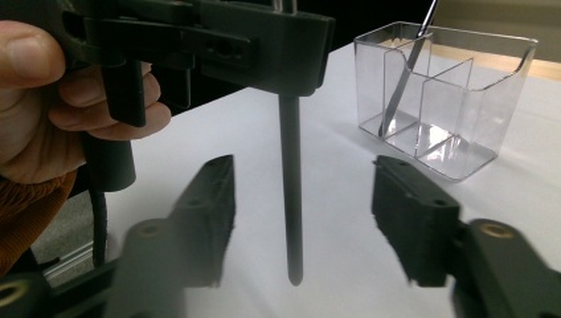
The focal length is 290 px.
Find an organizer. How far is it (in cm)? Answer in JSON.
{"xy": [442, 121], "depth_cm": 22.4}
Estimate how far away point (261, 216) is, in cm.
25.7
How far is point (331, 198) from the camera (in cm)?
25.7
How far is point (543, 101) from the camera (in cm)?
30.0
